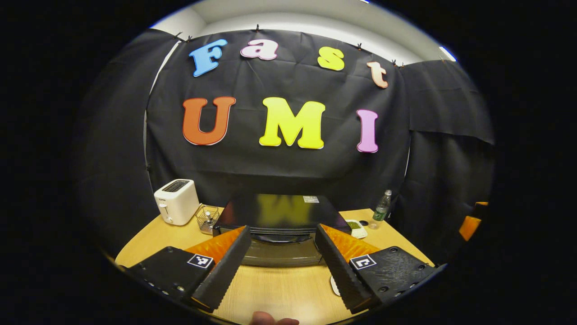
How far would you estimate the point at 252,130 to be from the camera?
2.207ft

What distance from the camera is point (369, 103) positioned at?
0.694 metres

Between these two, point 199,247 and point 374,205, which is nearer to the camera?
point 199,247

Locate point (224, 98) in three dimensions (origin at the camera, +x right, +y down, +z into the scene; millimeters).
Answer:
(-328, -393, 615)

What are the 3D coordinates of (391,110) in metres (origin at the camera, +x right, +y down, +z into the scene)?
(0.680, -0.413, 0.698)

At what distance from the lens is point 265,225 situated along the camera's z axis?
278 mm

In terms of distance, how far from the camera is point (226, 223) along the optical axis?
0.263m

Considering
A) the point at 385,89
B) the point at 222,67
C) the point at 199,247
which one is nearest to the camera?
the point at 199,247

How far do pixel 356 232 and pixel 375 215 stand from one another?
11.3 centimetres

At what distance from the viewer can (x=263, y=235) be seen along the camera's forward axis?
0.828 ft

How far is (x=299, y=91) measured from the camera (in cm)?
67.8

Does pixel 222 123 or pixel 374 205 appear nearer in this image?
pixel 222 123

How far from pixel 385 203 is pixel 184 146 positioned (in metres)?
0.970

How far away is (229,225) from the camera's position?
0.260 metres

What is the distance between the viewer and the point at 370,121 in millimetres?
705

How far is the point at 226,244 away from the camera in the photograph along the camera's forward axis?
9.5 centimetres

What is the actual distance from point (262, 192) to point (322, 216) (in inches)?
17.24

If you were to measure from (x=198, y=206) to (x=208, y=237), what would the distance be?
0.243 metres

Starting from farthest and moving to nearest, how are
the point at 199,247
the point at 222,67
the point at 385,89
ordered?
the point at 385,89
the point at 222,67
the point at 199,247

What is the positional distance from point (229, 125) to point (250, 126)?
4.17 inches

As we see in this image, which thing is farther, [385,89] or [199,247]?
[385,89]

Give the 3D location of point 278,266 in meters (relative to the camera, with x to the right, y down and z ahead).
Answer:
(-0.026, 0.321, 0.311)

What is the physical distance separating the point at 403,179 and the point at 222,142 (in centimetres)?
117.5
